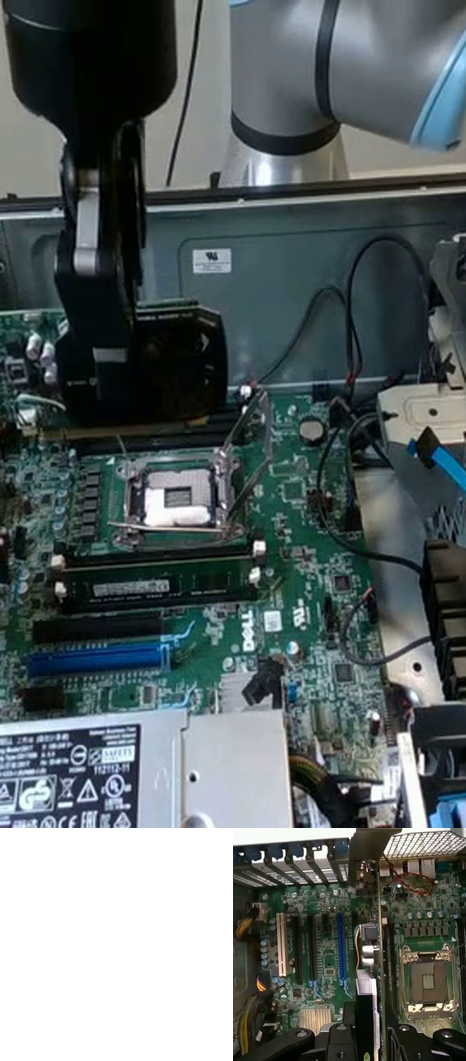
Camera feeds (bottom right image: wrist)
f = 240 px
For the CPU socket at <428, 981>, the width is 7cm.
Measured from the camera, the CPU socket at <428, 981> is 32cm away.
